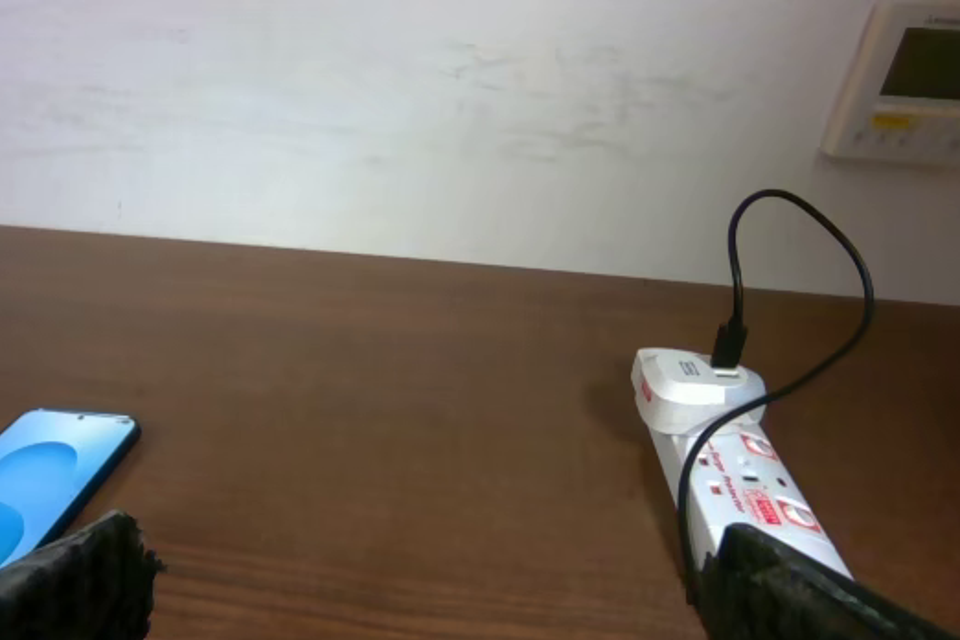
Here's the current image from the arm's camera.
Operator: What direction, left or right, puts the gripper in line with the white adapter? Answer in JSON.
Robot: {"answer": "right"}
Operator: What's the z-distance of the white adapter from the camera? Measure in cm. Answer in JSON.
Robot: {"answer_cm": 31.6}
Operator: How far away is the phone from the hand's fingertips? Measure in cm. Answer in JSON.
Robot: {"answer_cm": 30.4}
